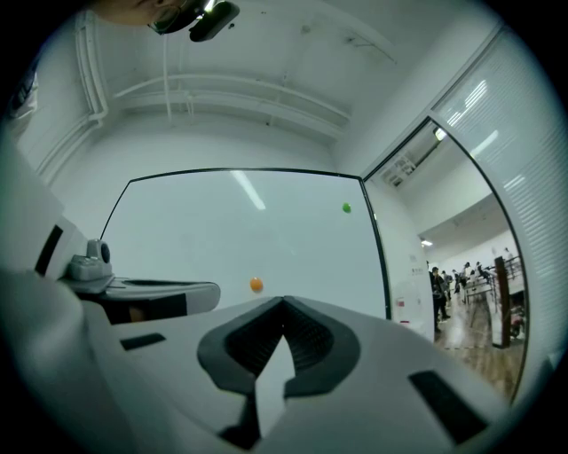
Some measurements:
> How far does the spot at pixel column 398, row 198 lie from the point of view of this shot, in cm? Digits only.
218.2
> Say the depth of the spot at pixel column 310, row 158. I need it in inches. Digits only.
67.0
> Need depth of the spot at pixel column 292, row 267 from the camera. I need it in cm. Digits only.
33.0
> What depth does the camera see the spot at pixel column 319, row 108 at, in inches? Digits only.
57.9
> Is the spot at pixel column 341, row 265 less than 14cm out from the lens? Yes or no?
No
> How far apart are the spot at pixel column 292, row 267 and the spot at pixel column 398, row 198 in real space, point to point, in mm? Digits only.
3055
